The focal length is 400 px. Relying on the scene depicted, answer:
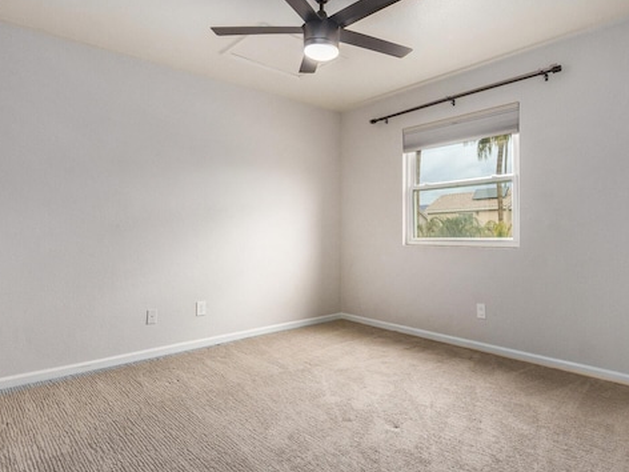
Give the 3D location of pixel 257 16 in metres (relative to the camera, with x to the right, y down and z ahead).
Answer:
(-0.37, -1.45, 2.67)

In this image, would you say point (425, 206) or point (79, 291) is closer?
point (79, 291)

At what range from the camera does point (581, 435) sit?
1968mm

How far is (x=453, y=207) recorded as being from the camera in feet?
12.3

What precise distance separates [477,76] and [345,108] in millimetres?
1642

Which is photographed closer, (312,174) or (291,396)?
(291,396)

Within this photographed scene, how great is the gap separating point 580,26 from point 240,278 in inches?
135

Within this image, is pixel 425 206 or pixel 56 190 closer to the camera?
pixel 56 190

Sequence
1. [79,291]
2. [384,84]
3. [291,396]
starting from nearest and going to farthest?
[291,396], [79,291], [384,84]

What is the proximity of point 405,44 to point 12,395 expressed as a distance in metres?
3.58

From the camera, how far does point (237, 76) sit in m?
3.71

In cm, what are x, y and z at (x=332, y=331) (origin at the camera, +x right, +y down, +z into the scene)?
(20, 98, 419)

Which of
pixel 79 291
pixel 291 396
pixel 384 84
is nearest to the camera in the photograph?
pixel 291 396

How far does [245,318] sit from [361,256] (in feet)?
4.69

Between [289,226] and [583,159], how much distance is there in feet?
8.96

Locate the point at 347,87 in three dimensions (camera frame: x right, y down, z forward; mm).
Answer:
(331, -1469, 3943)

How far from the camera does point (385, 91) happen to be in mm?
4063

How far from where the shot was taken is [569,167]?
2840 mm

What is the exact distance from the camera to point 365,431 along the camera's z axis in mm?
2104

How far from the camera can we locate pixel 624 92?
2.56 metres

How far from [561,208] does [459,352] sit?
4.67 feet

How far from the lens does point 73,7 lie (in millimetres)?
2623

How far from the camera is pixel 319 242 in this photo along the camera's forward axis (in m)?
4.60
